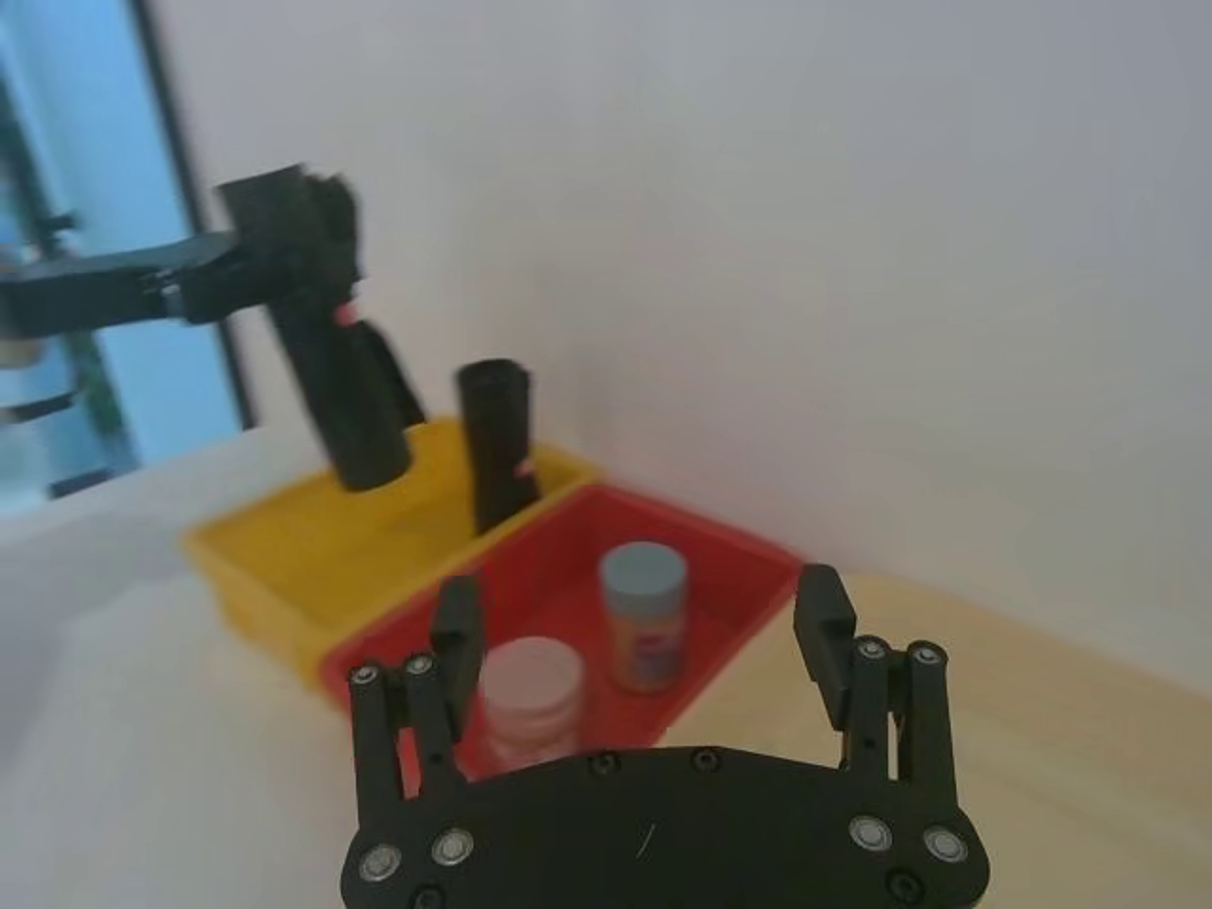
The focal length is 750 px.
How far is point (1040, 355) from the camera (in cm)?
34.8
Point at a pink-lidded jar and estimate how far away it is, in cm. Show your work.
Location: (533, 680)
Edges: (483, 703), (584, 703)
Apparent size = 584 − 483 = 101 px
Real size ≈ 4.7 cm
Depth = focal length × real size / apparent size = 750 × 4.7 / 101 = 34.9 cm
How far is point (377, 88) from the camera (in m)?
0.578
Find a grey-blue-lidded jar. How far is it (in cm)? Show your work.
Location: (641, 576)
Edges: (642, 542), (642, 692)
Apparent size = 692 − 542 = 150 px
Real size ≈ 8.9 cm
Depth = focal length × real size / apparent size = 750 × 8.9 / 150 = 44.5 cm
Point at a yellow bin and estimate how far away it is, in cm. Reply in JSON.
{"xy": [309, 563], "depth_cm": 56.5}
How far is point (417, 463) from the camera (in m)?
0.596
